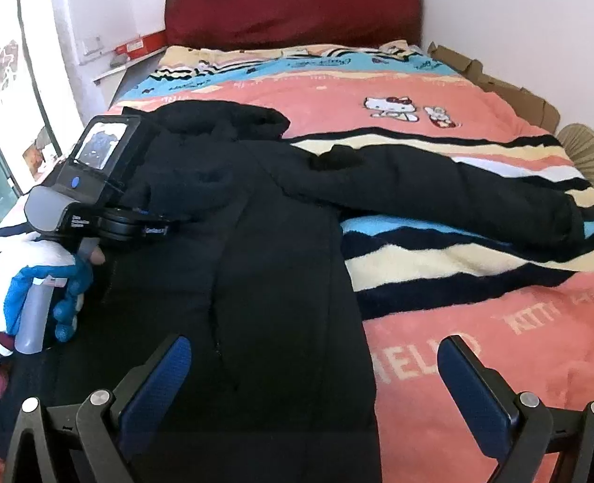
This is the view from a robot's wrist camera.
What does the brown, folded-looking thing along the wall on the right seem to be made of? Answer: It seems to be made of cardboard.
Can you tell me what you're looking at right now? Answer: A black jacket is laid out on a bed with a colourful striped Hello Kitty cover, with a handheld gripper device held over it on the left.
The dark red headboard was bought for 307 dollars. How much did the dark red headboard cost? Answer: 307 dollars
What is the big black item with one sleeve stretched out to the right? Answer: A jacket
How far back from the lens is the spot at 366,357? I need it in cm. Tell me briefly. Answer: Maybe 18.4 cm.
